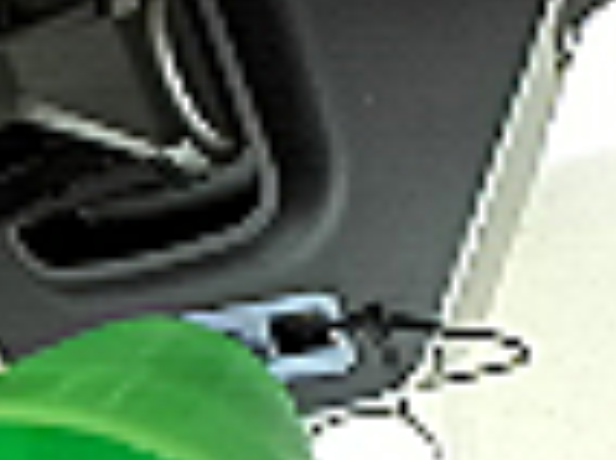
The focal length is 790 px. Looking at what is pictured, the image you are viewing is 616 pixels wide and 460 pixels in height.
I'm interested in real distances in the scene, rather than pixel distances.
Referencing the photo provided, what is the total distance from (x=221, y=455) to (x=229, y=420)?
0.017 meters

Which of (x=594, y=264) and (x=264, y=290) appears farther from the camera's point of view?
(x=594, y=264)

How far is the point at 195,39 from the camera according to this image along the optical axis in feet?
1.394

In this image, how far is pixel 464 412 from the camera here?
2.805 feet

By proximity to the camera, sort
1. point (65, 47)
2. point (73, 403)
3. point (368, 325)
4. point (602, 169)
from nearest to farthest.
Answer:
point (73, 403) < point (65, 47) < point (368, 325) < point (602, 169)

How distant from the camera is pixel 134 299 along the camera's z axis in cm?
53.3

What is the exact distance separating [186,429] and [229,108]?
335mm

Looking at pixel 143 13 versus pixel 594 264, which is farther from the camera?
pixel 594 264

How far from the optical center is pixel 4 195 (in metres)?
0.366

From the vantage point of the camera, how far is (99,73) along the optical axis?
0.377m

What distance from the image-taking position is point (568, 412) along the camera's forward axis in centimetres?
82.2

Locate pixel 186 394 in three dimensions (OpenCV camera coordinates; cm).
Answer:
(-2.1, 2.9, 13.5)

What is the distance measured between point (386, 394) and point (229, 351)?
329 millimetres

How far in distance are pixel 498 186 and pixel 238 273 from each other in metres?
0.164

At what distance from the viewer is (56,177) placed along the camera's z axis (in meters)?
0.380

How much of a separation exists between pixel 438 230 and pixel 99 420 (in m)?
0.359

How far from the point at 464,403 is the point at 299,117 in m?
0.492

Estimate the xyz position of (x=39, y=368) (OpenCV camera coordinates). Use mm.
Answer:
(-49, 25, 137)

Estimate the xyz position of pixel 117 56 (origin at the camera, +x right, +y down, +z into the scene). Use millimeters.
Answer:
(-97, -88, 387)

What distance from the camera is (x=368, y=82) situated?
450 millimetres

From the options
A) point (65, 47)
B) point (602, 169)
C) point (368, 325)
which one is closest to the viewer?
point (65, 47)

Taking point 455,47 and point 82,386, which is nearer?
point 82,386

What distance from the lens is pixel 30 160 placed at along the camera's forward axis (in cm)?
39.0
